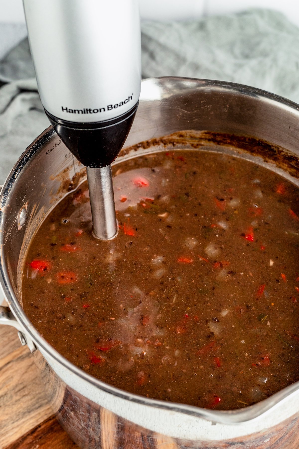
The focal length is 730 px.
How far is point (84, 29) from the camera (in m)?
0.36
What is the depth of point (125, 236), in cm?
53.7
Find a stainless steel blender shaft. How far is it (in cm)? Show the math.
Location: (102, 203)
Edge pixels: (98, 168), (106, 240)
Span in the image = sqrt((106 - 98)^2 + (240 - 168)^2) = 72 px
Real span ≈ 4.9 cm
Distance from the camera = focal length * real span / span in the image = 730 * 4.9 / 72 = 49.7 cm
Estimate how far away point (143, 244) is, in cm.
53.1
